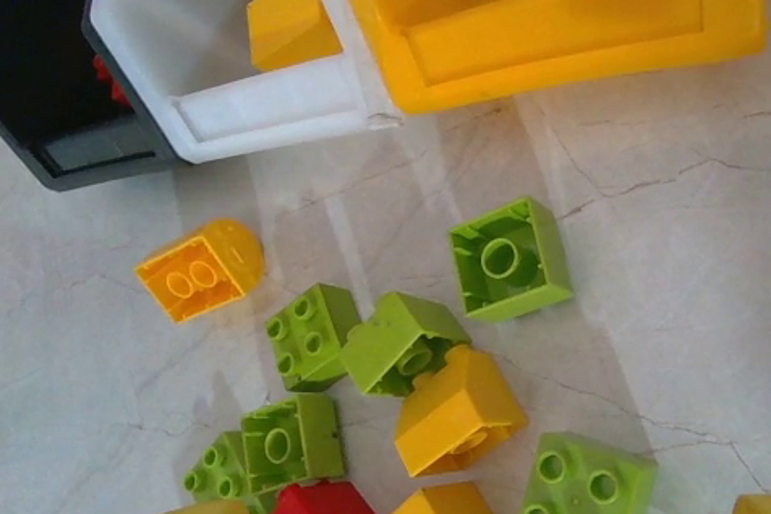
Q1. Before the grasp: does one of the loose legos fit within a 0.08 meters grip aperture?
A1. yes

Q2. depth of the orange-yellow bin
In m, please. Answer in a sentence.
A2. The estimated depth of the orange-yellow bin from the camera is 0.184 meters.

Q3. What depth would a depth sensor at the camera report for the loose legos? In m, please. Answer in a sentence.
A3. The loose legos sits 0.192 meters from the camera.

